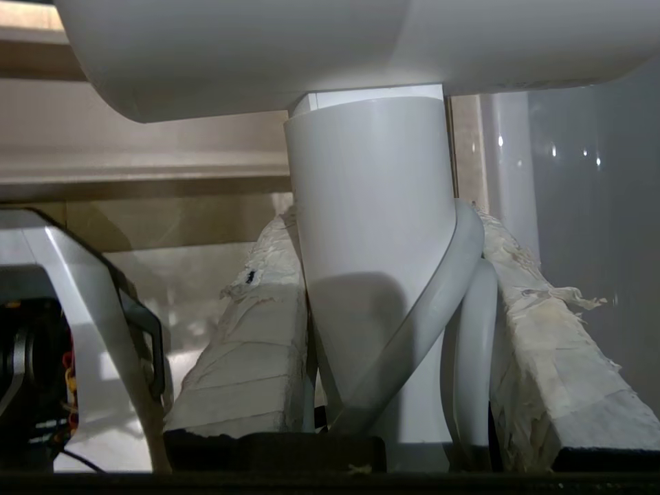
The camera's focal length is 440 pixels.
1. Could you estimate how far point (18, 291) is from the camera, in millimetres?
693mm
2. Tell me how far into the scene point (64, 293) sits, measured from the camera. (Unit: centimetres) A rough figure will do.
72cm
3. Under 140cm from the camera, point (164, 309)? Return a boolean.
True
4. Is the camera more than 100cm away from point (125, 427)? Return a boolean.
False
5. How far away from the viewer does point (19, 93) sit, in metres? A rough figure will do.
0.68m
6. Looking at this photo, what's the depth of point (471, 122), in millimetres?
593mm
